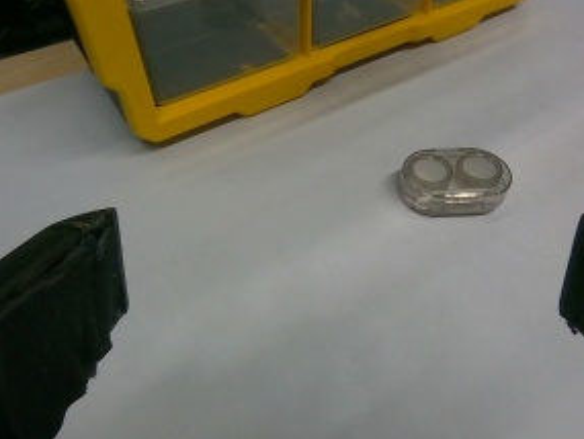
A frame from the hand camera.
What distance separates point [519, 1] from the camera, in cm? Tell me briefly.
The distance from the camera to point [519, 1] is 41 cm.
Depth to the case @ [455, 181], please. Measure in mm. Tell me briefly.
Measured from the camera, the case @ [455, 181] is 257 mm away.
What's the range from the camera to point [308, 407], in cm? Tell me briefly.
Point [308, 407] is at a depth of 19 cm.
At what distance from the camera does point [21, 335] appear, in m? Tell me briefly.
The distance from the camera to point [21, 335] is 0.06 m.
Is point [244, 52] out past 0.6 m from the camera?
no
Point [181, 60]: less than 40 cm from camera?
yes
